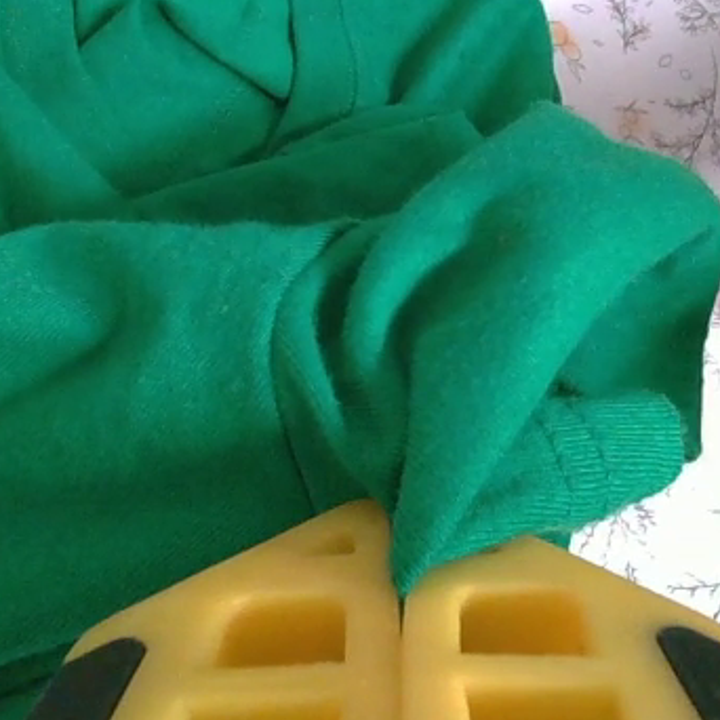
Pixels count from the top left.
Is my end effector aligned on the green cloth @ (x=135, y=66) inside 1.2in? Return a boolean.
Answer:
false
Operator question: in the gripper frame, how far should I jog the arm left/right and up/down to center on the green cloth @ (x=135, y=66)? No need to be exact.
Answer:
It's 7cm to the left and 2cm up.
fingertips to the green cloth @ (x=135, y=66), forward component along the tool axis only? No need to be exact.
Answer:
14cm more.
